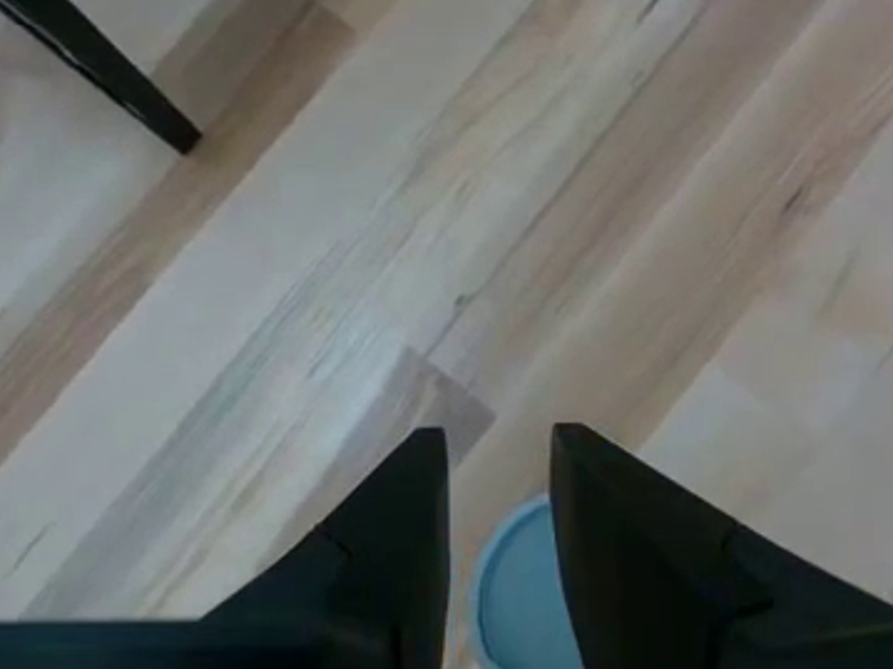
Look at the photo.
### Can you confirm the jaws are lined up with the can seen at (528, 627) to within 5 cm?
No

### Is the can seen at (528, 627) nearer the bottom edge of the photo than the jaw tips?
Yes.

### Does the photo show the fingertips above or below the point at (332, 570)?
The fingertips appear above the point at (332, 570) in the photo.

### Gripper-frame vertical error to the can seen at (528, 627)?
It's 9.4 cm down.

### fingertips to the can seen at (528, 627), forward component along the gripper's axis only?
The can seen at (528, 627): 7.7 cm.

